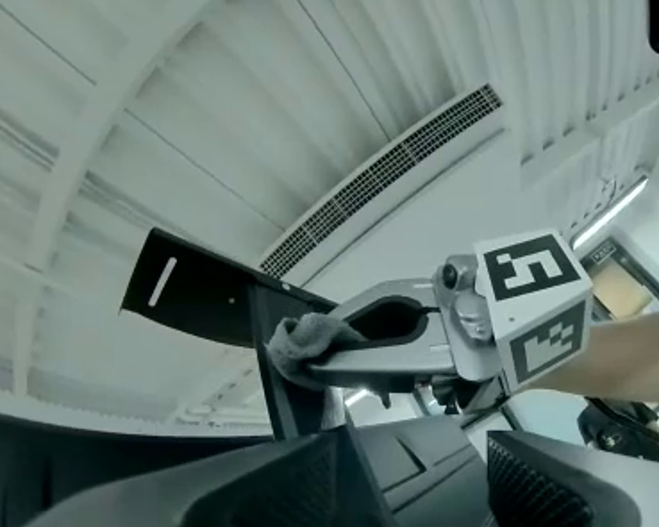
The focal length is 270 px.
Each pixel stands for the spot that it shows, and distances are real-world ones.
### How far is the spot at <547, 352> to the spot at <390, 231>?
Approximately 4.3ft

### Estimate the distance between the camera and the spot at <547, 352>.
Approximately 0.4ft

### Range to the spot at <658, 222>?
Approximately 5.7ft

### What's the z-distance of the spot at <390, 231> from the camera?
Approximately 4.5ft

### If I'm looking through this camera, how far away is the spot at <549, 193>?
Approximately 6.4ft

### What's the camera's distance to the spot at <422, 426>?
Approximately 1.5ft

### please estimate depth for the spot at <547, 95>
Approximately 4.2ft

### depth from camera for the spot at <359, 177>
Approximately 3.9ft

